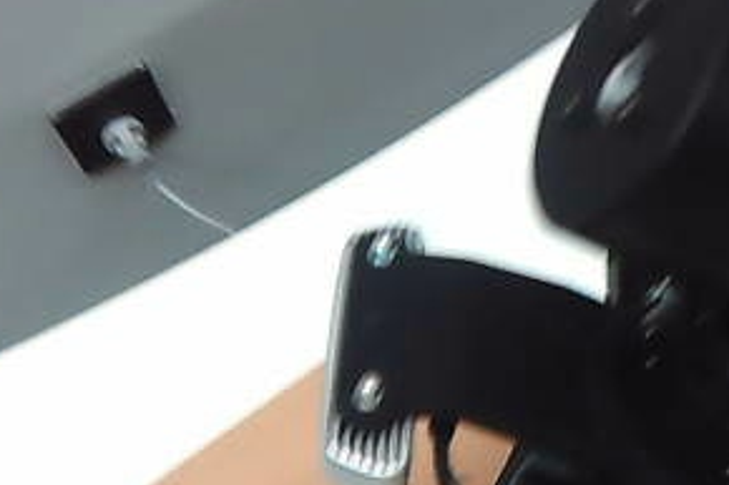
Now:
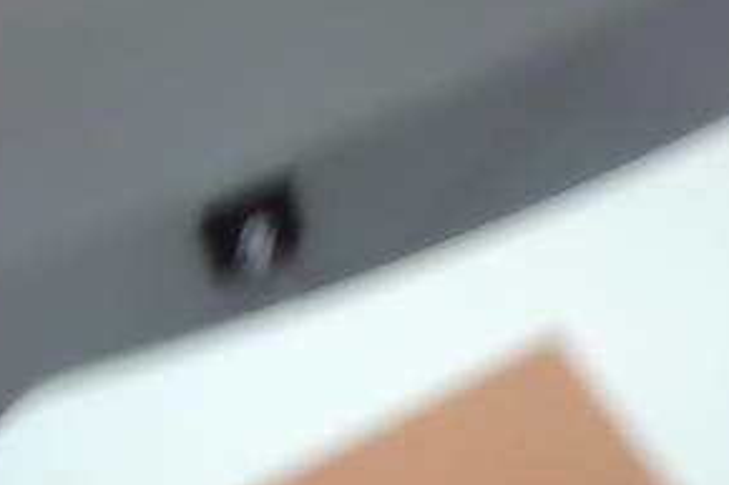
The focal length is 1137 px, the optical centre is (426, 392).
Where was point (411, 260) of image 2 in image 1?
[295, 118]
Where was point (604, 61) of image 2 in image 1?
out of view
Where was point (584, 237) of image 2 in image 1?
[478, 136]
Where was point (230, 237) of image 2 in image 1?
[93, 127]
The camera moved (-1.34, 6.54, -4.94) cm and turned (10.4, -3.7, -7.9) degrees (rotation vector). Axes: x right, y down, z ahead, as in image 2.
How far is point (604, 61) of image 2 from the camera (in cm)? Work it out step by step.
Match in image 1: out of view, so can't triangulate
Estimated depth ≈ 105.4 cm
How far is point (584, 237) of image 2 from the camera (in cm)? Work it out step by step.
Match in image 1: (478, 136)
Lens distortion: small
Corrected for the turn = (478, 136) rotated by (-10.4, 3.7, 7.9) degrees = (570, 359)
Shift in y = 359 - 237 = 122 px
Pixels from centre = 359 - 392 = -33 px
Depth = (focal length * move down - pixels from centre * move ahead) / shift = (1137 * 6.54 - (-33) * (-4.94)) / 122 = (7435.98 - 163.02) / 122 = 7272.96 / 122 = 59.6 cm
